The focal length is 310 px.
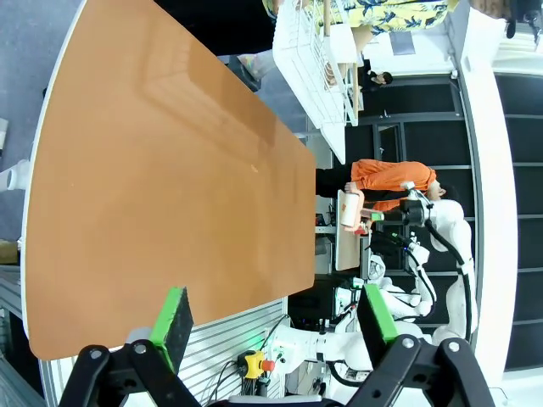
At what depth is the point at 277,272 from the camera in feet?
2.95

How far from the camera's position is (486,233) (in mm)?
3009

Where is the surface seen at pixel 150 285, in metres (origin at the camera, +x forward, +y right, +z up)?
(0.459, -0.194, -0.124)

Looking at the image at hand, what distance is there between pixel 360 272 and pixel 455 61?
3.15 metres

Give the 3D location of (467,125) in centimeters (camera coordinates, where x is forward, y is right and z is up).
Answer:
(338.1, 257.6, 108.2)

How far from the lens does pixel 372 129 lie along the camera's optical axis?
154.12 inches

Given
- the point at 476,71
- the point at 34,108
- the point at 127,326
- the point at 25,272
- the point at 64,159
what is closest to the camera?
the point at 25,272

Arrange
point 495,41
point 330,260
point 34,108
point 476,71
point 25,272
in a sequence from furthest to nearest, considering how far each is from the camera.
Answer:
point 476,71 → point 495,41 → point 330,260 → point 34,108 → point 25,272

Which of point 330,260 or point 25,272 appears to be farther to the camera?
point 330,260

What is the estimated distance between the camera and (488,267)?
9.681 ft

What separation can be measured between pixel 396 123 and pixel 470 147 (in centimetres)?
105.7

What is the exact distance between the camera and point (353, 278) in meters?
2.02

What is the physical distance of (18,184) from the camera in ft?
1.26

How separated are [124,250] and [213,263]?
9.08 inches

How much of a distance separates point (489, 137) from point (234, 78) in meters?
3.71

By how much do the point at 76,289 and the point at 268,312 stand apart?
81.1 centimetres

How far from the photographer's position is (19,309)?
41.6 centimetres

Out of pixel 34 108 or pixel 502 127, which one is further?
pixel 502 127

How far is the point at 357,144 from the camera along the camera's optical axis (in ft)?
13.06

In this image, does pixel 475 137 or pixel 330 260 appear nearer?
pixel 330 260

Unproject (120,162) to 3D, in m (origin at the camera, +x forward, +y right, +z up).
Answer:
(0.416, -0.223, 0.068)

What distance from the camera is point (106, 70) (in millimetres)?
380

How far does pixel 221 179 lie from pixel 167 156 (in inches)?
6.70
